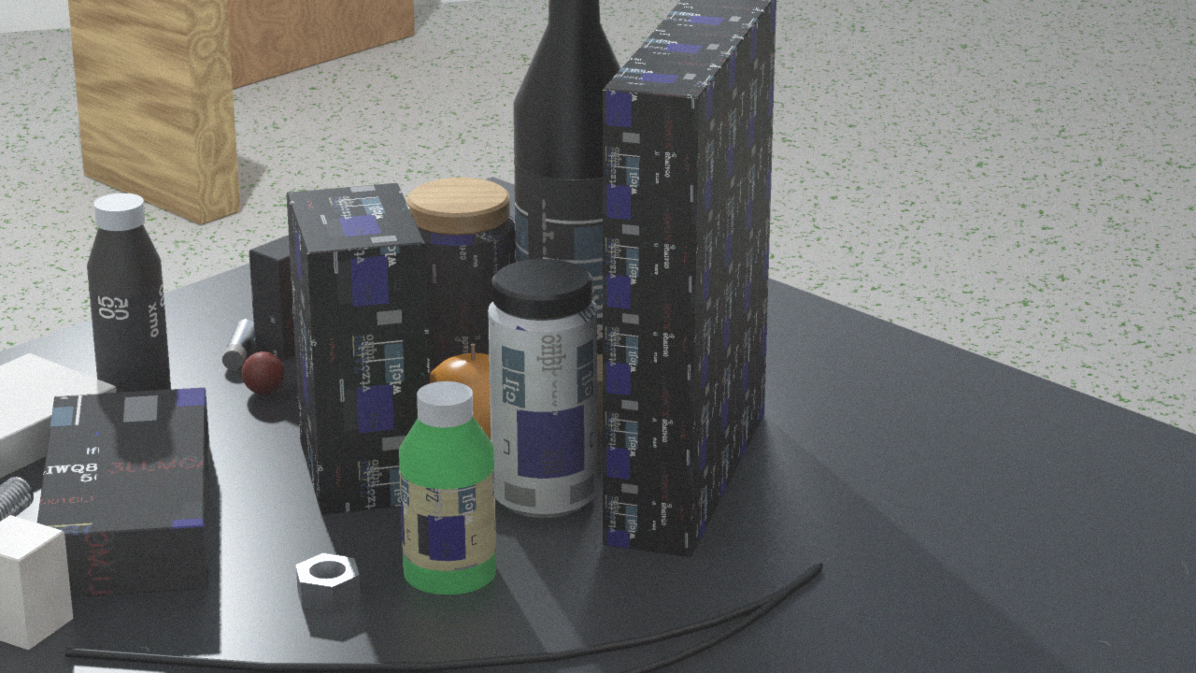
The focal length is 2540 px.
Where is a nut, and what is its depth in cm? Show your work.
Position in the image: (328, 583)
Edges: (298, 584), (359, 581)
Size in the image = √((359 - 298)² + (584 - 581)²) = 61 px
True size ≈ 3.3 cm
Depth = focal length · true size / size in the image = 2540 · 3.3 / 61 = 137.4 cm
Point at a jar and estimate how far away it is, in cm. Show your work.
Position in the image: (544, 387)
Edges: (542, 259), (542, 517)
Size in the image = 517 - 259 = 258 px
True size ≈ 14.9 cm
Depth = focal length · true size / size in the image = 2540 · 14.9 / 258 = 146.7 cm
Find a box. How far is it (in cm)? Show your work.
Position in the image: (357, 338)
Edges: (353, 187), (372, 508)
Size in the image = √((372 - 353)² + (508 - 187)²) = 322 px
True size ≈ 18.8 cm
Depth = focal length · true size / size in the image = 2540 · 18.8 / 322 = 148.3 cm
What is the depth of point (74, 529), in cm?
138.0
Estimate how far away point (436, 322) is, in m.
1.607
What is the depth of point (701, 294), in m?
1.377
